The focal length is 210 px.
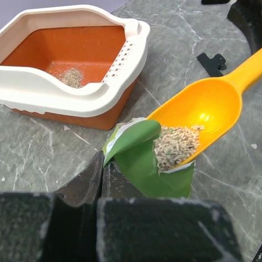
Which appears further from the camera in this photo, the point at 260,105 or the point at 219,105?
the point at 260,105

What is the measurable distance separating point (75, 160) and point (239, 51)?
18.19 inches

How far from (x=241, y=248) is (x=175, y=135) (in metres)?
0.21

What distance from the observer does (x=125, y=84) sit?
387 millimetres

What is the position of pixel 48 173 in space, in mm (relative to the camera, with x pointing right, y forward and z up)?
(-173, 433, -90)

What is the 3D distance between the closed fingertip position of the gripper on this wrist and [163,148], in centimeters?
7.5

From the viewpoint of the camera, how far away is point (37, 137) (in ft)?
1.64

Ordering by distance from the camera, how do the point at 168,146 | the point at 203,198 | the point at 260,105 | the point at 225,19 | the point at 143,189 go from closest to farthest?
the point at 143,189 < the point at 168,146 < the point at 203,198 < the point at 260,105 < the point at 225,19

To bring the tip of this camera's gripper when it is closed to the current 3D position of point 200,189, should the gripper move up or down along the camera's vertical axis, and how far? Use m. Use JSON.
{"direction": "down", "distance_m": 0.077}

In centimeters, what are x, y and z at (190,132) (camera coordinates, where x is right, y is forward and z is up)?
(5.9, 21.9, -0.2)

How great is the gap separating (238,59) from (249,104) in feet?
0.47

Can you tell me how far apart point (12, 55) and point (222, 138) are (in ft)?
1.83

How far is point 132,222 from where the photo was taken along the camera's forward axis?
0.104 feet

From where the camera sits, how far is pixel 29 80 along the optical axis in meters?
0.38

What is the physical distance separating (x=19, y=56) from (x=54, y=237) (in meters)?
0.65

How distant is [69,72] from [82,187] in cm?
59.0

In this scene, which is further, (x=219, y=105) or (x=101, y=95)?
(x=101, y=95)

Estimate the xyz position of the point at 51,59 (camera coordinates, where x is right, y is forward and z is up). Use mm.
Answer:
(-252, 659, 226)

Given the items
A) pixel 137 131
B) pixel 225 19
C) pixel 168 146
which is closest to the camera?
pixel 137 131

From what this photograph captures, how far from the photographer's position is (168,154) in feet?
0.66

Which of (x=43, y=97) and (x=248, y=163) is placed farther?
(x=43, y=97)

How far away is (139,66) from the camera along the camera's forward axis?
0.41 m

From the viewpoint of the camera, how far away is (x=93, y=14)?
1.613 ft

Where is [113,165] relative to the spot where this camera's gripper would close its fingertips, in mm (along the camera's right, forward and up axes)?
(8, -32, 0)

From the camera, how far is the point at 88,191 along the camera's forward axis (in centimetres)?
8.1

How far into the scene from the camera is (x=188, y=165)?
193 millimetres

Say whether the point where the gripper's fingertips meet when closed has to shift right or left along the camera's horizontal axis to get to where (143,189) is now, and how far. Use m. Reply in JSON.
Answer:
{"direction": "right", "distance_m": 0.028}
